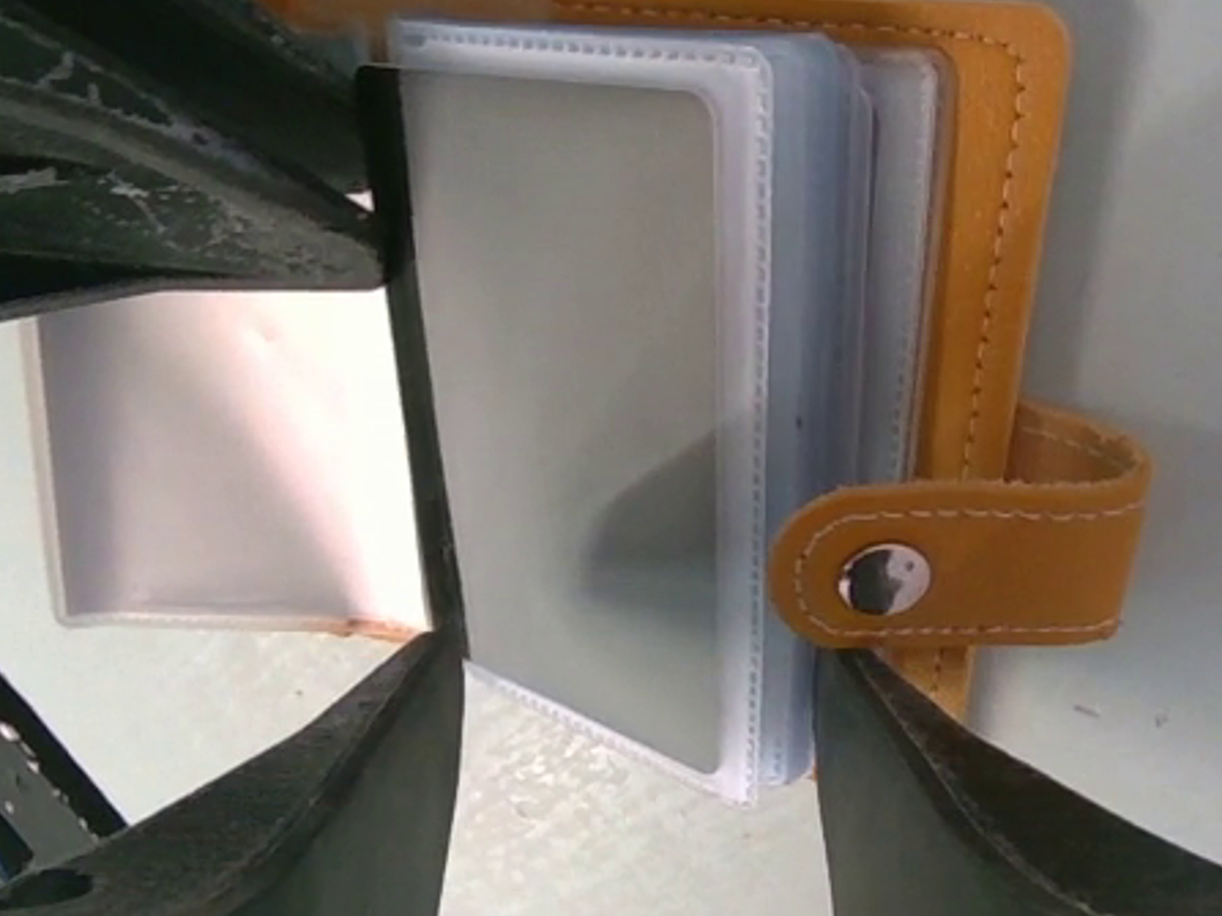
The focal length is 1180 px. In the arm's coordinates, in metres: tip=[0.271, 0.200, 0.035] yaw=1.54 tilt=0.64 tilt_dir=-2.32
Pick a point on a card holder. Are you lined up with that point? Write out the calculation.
Card holder: pixel (993, 195)
Where the gripper would land if lowered vertically: (650, 639)
Offset right in the image ≈ 0.033 m
Offset up in the image ≈ 0.059 m
Image right, in the arm's axes = (cos(yaw), sin(yaw)) = (cos(1.54), sin(1.54)) = (0.031, 1.000)
Image up, in the arm's axes = (-sin(yaw), cos(yaw)) = (-1.000, 0.031)
Move = offset right × image right + offset up × image up = 0.033 × (0.031, 1.000) + 0.059 × (-1.000, 0.031) = (-0.058, 0.035) m
Goal = tip + move = (0.271, 0.200) + (-0.058, 0.035) = (0.213, 0.235) m
Length of the move = √((-0.058)² + 0.035²) = 0.068 m
Lined up (within 0.02 m)? 0.068 ≥ 0.02, so no
